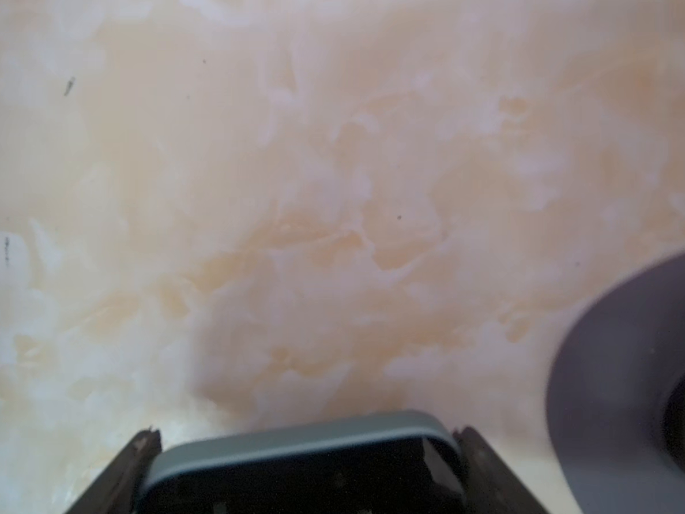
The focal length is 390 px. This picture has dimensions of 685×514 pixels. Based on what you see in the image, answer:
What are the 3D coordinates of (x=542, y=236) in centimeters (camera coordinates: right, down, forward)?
(5.1, -0.5, 10.6)

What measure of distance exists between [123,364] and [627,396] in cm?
13.6

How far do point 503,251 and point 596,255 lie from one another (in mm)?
23

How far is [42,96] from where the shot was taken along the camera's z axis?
0.098m

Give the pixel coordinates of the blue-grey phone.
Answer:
(290, 508)

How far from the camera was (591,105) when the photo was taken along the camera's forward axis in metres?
0.103

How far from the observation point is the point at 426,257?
10.6 cm

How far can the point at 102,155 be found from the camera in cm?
10.0

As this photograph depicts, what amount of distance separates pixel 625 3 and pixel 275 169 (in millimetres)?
95

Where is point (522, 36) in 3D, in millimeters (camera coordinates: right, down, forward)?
(45, -52, 100)

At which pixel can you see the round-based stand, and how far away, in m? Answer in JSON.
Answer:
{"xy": [620, 363], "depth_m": 0.110}

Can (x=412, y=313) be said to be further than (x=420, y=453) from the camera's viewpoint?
Yes

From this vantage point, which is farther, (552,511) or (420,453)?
(552,511)

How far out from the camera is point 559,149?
0.104 metres

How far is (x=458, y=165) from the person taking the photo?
0.104 metres

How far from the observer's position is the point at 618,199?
0.106 metres

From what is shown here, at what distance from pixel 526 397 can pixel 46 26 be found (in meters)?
0.161

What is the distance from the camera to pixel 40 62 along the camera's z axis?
9.6cm
